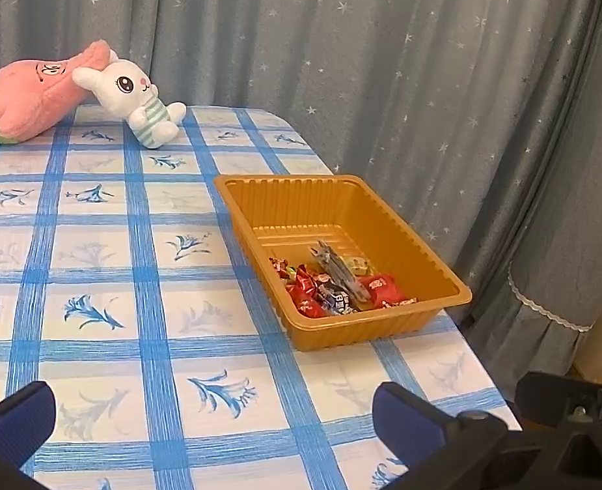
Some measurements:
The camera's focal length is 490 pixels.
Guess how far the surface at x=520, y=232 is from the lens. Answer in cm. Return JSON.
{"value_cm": 153.9}

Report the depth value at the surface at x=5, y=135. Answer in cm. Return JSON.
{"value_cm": 60.3}

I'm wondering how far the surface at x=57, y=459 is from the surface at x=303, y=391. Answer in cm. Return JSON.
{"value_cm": 21.7}

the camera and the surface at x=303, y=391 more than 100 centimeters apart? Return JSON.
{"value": false}

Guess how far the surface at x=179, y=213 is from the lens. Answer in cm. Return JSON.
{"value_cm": 61.3}

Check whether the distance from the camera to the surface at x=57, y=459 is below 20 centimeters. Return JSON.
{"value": false}

